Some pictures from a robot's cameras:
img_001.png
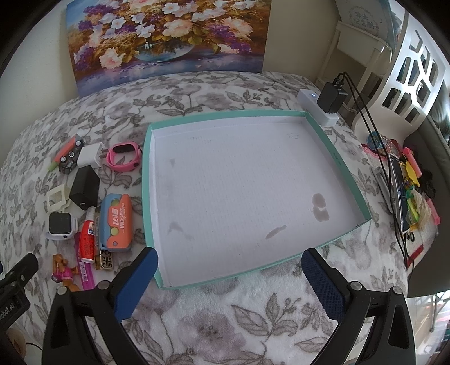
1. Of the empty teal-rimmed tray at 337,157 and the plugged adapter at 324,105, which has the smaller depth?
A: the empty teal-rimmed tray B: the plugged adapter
A
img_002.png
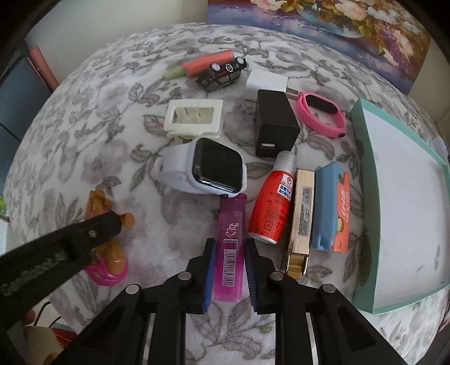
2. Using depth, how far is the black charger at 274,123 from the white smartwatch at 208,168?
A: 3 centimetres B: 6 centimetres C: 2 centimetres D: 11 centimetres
B
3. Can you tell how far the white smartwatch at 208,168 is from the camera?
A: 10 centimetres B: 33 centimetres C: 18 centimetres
A
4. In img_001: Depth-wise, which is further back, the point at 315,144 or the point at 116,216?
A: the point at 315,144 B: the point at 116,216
A
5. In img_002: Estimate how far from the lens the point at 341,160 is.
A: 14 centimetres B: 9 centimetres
A
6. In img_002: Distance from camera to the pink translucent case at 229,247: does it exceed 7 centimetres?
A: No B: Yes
B
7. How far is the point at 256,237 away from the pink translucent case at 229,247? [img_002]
2 centimetres
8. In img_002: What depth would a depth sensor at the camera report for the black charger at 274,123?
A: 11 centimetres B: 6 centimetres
A
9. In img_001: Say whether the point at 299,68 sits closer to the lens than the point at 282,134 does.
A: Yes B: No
B
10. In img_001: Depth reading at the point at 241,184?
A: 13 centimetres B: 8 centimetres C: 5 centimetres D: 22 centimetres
D
